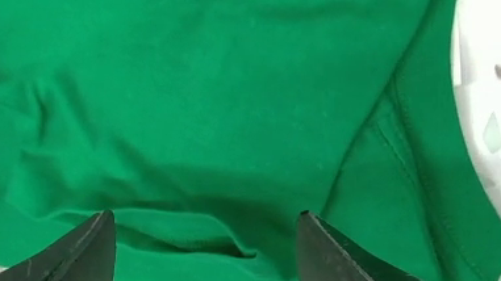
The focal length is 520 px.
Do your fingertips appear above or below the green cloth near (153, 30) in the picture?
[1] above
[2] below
[2] below
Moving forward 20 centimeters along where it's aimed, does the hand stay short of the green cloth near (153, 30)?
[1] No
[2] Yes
[1] No
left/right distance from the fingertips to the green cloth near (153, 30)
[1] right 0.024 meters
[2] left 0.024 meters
[2] left 0.024 meters
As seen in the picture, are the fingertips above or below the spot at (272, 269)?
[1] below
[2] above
[2] above
